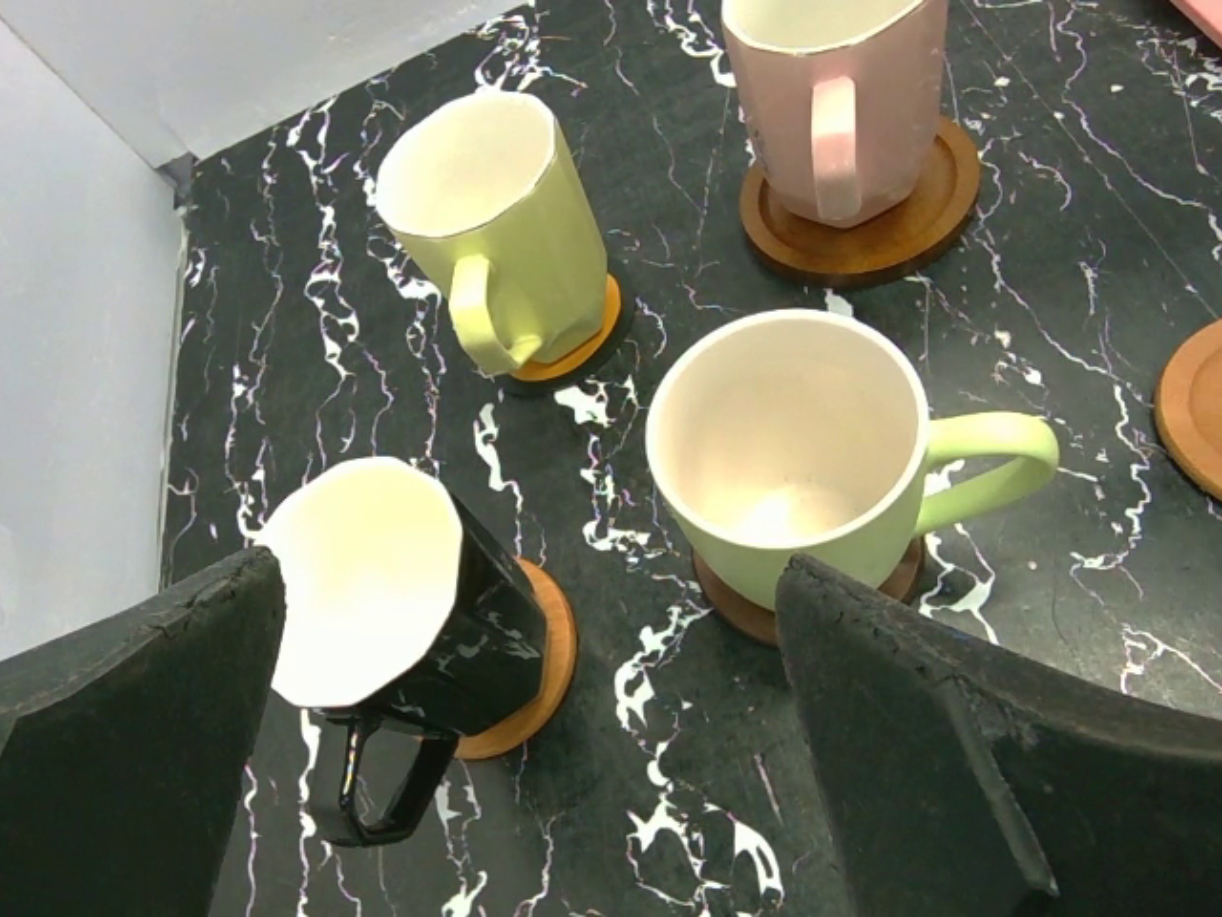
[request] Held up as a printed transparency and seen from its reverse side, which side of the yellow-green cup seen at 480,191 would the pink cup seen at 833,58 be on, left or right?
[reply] left
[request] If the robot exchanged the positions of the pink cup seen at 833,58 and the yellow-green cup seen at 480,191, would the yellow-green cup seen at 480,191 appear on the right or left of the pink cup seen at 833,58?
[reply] right
